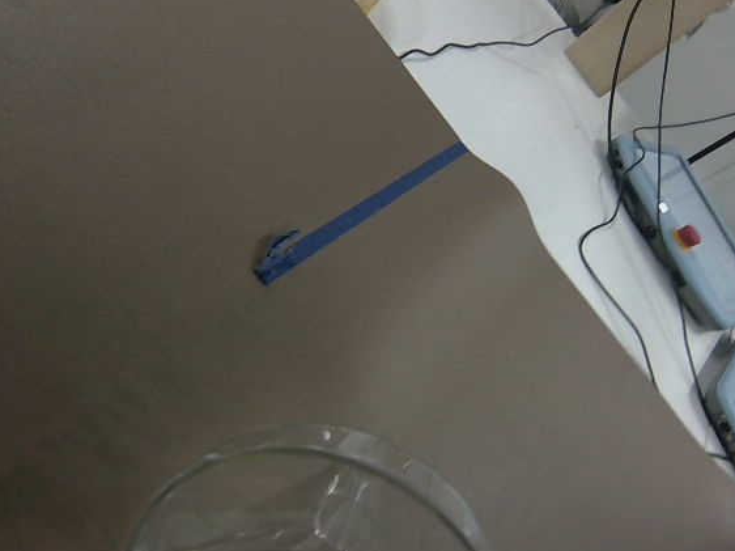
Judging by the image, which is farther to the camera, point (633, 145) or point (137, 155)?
point (633, 145)

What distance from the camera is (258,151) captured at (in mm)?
316

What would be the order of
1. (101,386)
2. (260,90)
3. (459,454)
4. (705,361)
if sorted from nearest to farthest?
(101,386), (459,454), (260,90), (705,361)

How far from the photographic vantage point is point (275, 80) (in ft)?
1.143

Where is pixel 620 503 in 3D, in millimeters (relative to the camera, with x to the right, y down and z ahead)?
(150, 135, 357)

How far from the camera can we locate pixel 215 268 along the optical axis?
26.8 centimetres

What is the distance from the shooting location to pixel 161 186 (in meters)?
0.271

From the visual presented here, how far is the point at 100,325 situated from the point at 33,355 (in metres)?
0.025

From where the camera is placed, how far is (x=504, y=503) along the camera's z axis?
303mm

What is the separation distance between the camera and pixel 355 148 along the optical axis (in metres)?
0.363

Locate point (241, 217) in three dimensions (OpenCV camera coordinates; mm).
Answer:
(-60, -27, 289)

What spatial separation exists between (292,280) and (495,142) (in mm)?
456

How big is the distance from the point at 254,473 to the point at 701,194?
896mm

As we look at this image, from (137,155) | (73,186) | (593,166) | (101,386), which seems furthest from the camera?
(593,166)

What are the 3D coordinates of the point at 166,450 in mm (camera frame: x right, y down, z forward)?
(-73, 64, 221)

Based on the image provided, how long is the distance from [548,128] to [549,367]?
0.484 meters

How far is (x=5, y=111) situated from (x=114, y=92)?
0.162ft

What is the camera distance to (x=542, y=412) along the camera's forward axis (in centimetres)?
35.3

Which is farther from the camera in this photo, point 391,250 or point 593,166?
point 593,166

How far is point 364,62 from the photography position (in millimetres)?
409

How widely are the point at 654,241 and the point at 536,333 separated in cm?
48.3

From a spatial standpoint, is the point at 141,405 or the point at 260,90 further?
the point at 260,90

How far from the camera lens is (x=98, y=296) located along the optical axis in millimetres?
232
